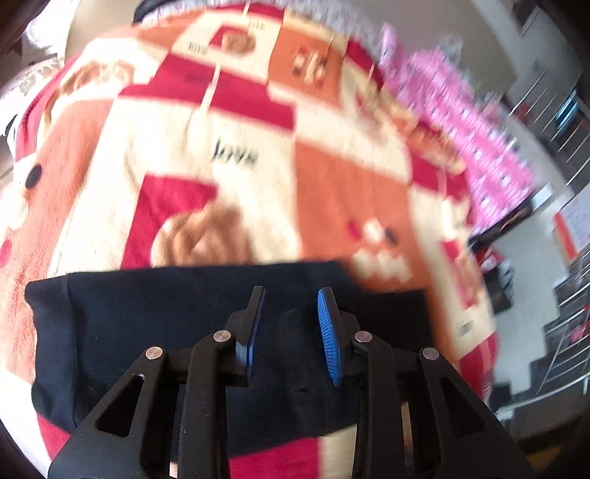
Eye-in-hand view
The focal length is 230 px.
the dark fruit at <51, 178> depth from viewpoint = no dark fruit visible
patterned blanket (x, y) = <332, 184>
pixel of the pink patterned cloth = <461, 122>
